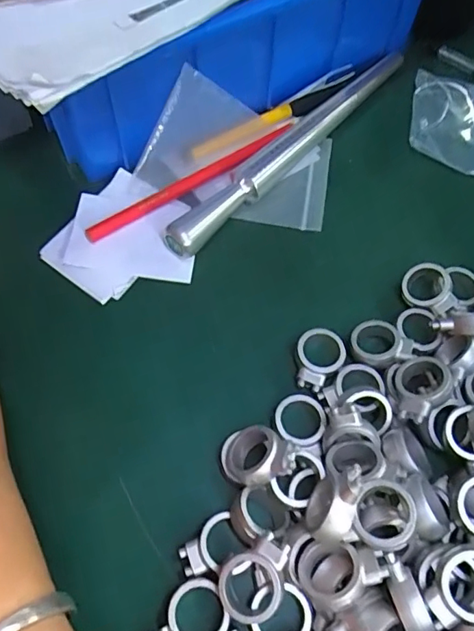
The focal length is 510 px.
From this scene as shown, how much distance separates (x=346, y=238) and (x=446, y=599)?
7.94 inches

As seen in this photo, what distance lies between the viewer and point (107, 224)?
0.982 feet

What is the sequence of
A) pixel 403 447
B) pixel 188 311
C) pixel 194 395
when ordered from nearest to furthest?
pixel 403 447 < pixel 194 395 < pixel 188 311

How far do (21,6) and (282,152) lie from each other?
16.5cm

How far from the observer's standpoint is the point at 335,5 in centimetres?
30.8

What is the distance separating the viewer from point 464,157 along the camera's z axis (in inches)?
13.30

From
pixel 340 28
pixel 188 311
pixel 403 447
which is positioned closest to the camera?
pixel 403 447

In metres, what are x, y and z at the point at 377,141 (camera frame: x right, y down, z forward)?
(0.098, -0.122, 0.353)

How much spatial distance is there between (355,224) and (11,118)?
0.763 ft

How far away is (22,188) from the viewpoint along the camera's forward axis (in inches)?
12.70

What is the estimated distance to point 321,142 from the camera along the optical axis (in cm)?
34.0

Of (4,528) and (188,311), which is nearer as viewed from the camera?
(4,528)

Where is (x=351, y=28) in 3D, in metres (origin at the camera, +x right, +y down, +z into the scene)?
(0.075, -0.189, 0.332)

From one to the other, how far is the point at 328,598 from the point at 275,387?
0.330 ft

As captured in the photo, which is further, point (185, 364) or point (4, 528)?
point (185, 364)

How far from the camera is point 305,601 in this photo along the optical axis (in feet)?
0.694

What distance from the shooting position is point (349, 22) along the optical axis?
12.86 inches

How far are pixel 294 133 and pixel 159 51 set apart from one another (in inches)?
4.14

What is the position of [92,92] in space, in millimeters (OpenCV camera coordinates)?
(-73, -114, 257)

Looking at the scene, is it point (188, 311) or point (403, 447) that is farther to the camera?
point (188, 311)

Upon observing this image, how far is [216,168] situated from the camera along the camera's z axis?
325 mm

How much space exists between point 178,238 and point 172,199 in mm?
41

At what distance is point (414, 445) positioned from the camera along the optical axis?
24.5 cm
